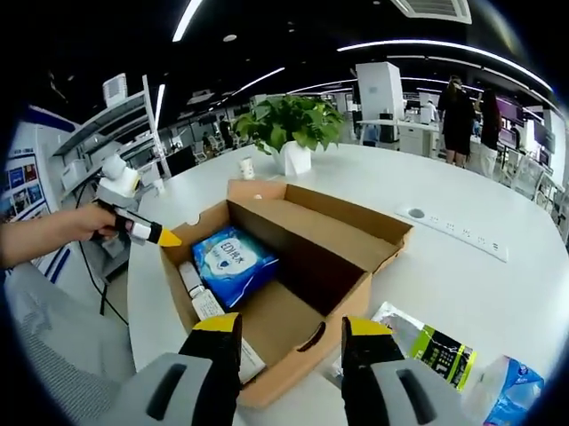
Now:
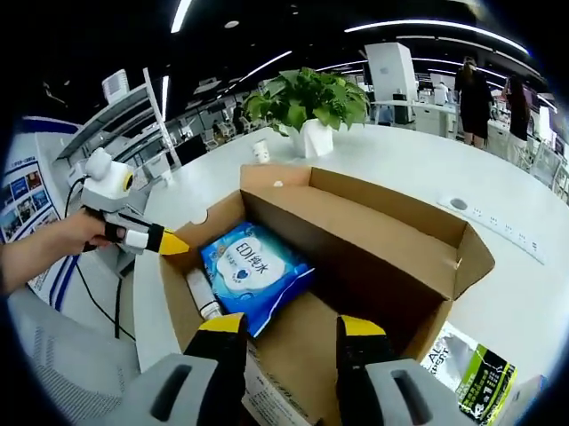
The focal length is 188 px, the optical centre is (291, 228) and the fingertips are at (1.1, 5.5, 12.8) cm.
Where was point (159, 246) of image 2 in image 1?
[158, 239]
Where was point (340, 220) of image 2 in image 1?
[305, 226]
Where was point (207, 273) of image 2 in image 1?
[196, 265]
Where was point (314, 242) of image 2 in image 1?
[282, 242]
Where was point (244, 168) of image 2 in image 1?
[231, 182]
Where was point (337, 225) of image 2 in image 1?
[302, 230]
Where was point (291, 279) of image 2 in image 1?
[260, 266]
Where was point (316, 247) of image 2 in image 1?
[284, 245]
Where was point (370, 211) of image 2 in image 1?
[331, 220]
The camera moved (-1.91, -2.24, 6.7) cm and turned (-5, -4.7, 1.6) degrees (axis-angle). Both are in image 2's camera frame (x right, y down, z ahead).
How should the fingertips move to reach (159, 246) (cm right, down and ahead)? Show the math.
In image 1: (158, 239)
Lens distortion: too large to triangulate
Depth by eye: about 20.5 cm
Right of the camera: about -17.6 cm
Down from the camera: about 2.4 cm
Offset = (right, down, depth) - fingertips = (-17.6, 2.4, 20.5) - (1.1, 5.5, 12.8) = (-18.7, -3.1, 7.7) cm
Between the fingers? no
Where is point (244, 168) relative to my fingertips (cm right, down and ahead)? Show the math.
In image 1: (231, 182)
Lens distortion: small
With the camera's turn undone = (231, 182) rotated by (5, 4.7, -1.6) degrees = (245, 167)
Shift in x = 245 - 244 = 1 px, too small to triangulate
Depth by eye: about 27.5 cm
Right of the camera: about -7.4 cm
Down from the camera: about -9.4 cm
Offset = (right, down, depth) - fingertips = (-7.4, -9.4, 27.5) - (1.1, 5.5, 12.8) = (-8.5, -14.9, 14.7) cm
Between the fingers? no
